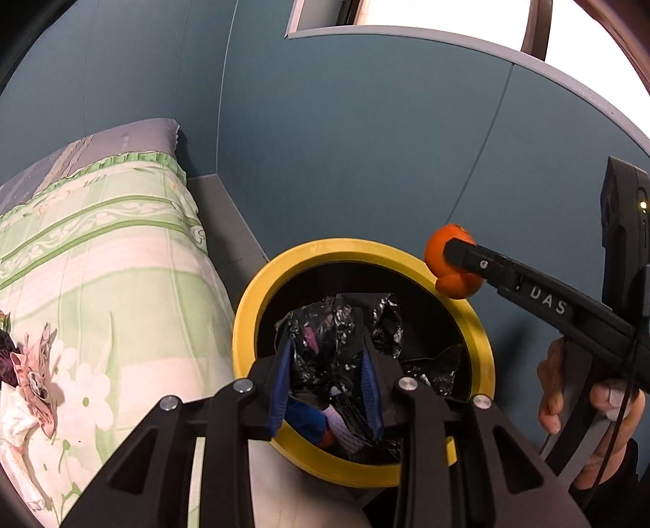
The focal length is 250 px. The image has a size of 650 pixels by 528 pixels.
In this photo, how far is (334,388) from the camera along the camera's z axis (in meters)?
0.106

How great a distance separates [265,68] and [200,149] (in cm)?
86.3

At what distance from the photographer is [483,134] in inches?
9.72

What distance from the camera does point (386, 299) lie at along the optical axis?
136mm

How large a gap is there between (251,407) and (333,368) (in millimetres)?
45

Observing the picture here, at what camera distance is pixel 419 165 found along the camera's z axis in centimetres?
35.4

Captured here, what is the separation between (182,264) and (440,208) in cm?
37.7

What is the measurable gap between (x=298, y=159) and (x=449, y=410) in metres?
0.691

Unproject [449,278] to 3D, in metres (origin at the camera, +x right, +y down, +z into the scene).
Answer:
(0.091, 0.001, 0.165)

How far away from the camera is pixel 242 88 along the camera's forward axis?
846 mm

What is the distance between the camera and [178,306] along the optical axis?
0.226 metres

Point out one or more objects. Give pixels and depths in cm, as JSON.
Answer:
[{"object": "yellow-rimmed bin", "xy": [260, 292], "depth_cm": 22.5}, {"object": "crumpled black plastic bag", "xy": [333, 333], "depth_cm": 10.7}]

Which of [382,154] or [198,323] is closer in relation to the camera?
[198,323]

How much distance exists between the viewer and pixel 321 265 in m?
0.289

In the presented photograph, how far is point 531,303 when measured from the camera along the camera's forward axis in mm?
86

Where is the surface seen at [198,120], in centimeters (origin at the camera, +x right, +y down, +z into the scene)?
(-75.3, -93.7, 114.1)

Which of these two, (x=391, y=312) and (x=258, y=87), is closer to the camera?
(x=391, y=312)

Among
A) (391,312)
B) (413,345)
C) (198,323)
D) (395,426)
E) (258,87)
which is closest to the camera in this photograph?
(395,426)
